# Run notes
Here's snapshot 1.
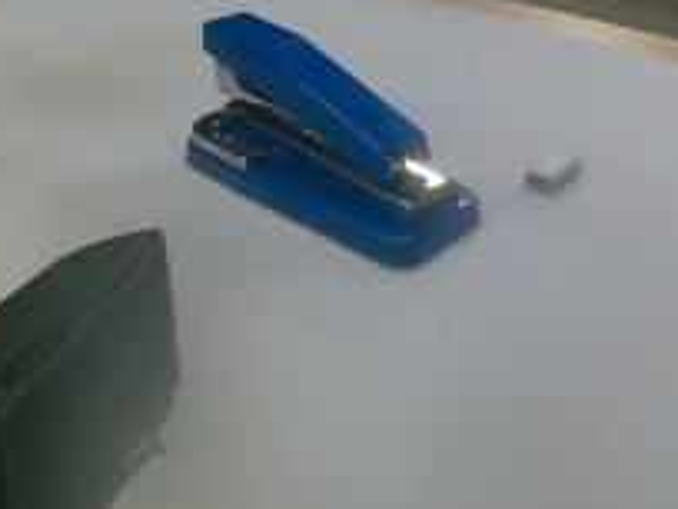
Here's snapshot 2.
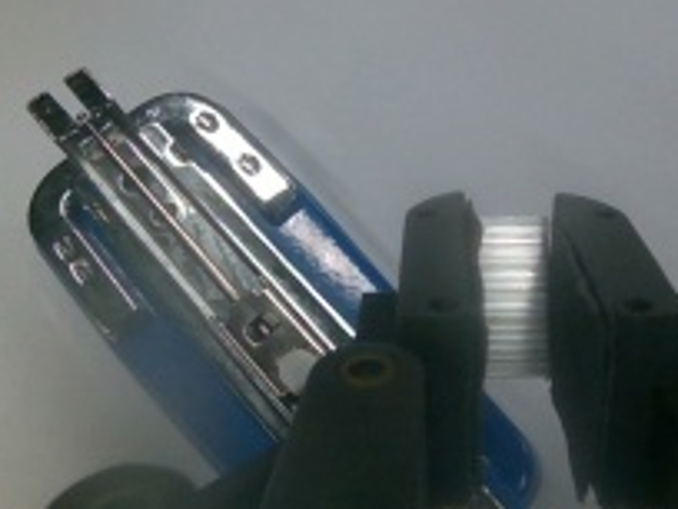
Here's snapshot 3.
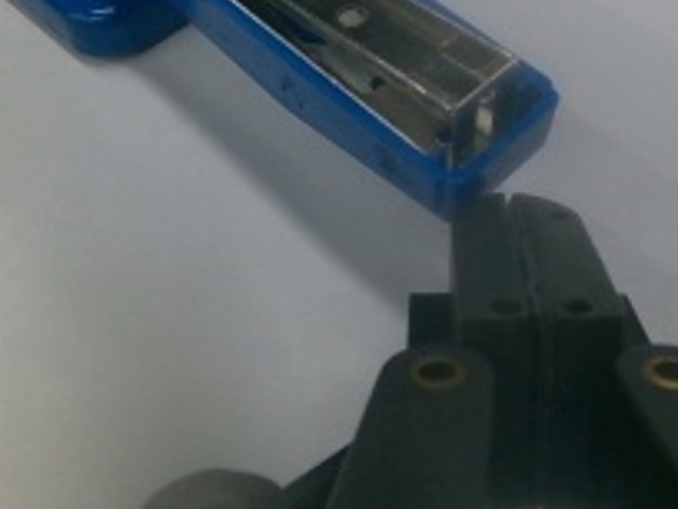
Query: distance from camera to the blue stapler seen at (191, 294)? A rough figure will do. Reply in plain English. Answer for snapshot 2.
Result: The distance from the camera to the blue stapler seen at (191, 294) is 15 cm.
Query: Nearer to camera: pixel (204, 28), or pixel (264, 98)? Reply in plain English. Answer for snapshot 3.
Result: Of pixel (204, 28) and pixel (264, 98), the one in front from the camera's view is pixel (204, 28).
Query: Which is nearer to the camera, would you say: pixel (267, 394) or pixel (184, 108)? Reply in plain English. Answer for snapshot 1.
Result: Measured from the camera, the closer of pixel (267, 394) and pixel (184, 108) is pixel (267, 394).
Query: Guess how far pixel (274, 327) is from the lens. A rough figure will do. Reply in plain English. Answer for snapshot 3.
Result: The camera's distance to pixel (274, 327) comes out to 12 cm.
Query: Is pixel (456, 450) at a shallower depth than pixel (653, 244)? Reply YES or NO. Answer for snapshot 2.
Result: YES
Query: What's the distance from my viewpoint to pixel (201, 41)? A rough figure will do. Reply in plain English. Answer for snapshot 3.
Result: The z-distance from the camera to pixel (201, 41) is 16 cm.
